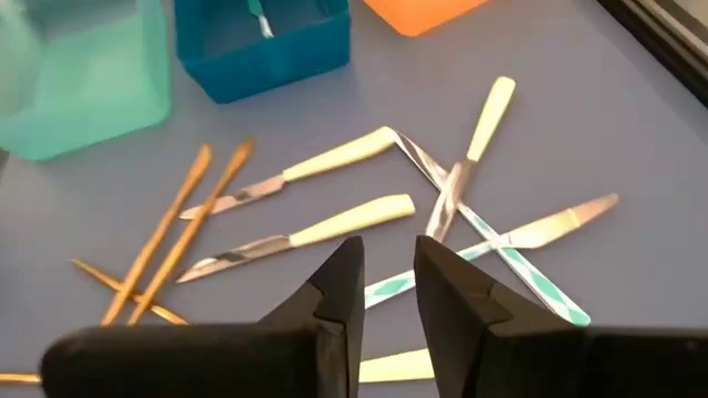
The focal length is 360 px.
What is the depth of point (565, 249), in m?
0.283
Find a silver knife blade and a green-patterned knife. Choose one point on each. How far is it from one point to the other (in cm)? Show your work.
Silver knife blade: pixel (267, 247), depth ≈ 31.4 cm
Green-patterned knife: pixel (551, 227), depth ≈ 28.7 cm
Offset across the image ≈ 23.4 cm
Depth offset = 31.4 - 28.7 = 2.7 cm
Total distance = √(offset across the image² + depth offset²) = √(23.4² + 2.7²) = 23.6 cm
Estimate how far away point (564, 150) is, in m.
0.327
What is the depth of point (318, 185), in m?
0.341
